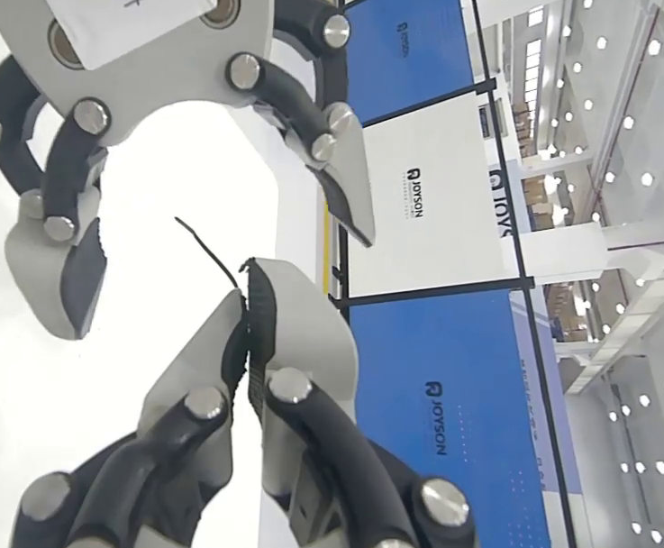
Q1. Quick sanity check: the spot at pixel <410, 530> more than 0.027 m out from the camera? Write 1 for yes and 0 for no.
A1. 1

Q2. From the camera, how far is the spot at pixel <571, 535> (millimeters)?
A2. 1927

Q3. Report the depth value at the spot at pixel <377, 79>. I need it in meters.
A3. 3.229

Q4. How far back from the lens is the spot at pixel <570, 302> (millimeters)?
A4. 6548

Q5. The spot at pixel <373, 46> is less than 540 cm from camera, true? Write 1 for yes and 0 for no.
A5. 1

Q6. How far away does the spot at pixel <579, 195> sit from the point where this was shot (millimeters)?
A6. 6461

